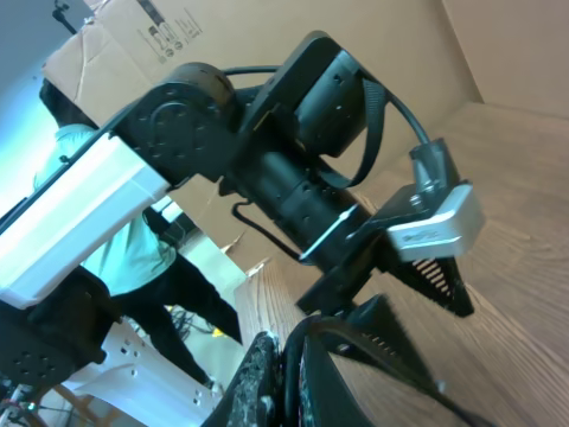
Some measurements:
How far off is the point at column 389, row 314 from whoever took this picture (cm)?
23.1
please estimate depth for the point at column 32, row 31
In cm, please.
283.9
What distance is the point at column 474, row 40 from the camera at (cm)?
80.8
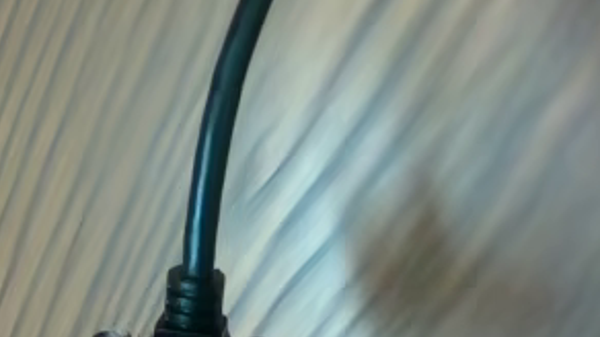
How far off is the point at column 383, row 161 from whoever took this picture (cm)?
18.0
please estimate depth for the point at column 504, row 81
In cm, please.
17.1
What distance is the point at column 399, row 231 from the camera at (cm)?
17.9
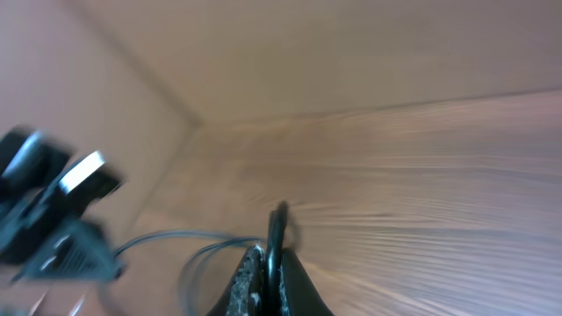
How far off is the point at column 384, row 148 from whoever took this picture (cm)?
58.3
please estimate depth for the point at column 327, row 182
In cm, please.
61.2
What distance is the point at column 226, row 46 from the camera at (cm)?
70.2
